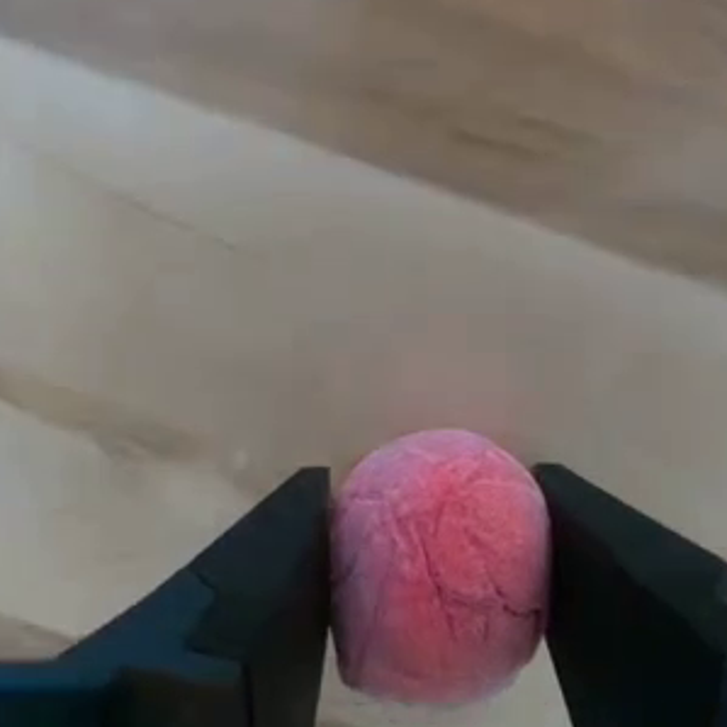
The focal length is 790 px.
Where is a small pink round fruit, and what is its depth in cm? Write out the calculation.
Position in the image: (441, 562)
Edge pixels: (441, 431), (441, 703)
Span in pixels = 703 - 431 = 272 px
Physical span: about 3.2 cm
Distance = focal length * physical span / span in pixels = 790 * 3.2 / 272 = 9.3 cm
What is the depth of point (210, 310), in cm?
10.9
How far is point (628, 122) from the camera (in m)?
0.095
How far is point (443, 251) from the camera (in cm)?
10.3
